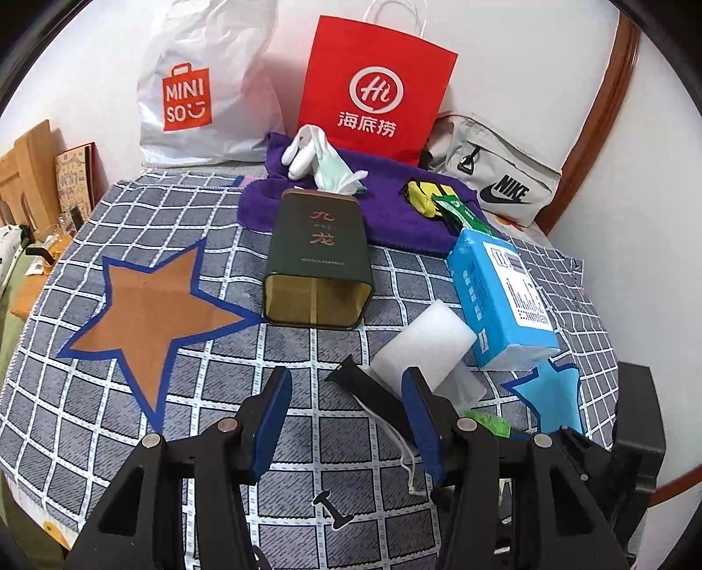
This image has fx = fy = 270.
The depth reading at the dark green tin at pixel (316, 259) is 0.188 m.
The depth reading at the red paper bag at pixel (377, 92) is 0.328 m.
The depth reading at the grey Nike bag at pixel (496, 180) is 0.429 m.
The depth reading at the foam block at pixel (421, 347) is 0.193 m.
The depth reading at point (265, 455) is 0.074 m.
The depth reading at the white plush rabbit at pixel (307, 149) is 0.316 m.
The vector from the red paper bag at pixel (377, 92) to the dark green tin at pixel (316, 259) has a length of 0.342 m.
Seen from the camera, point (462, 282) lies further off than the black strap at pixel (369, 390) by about 0.087 m.
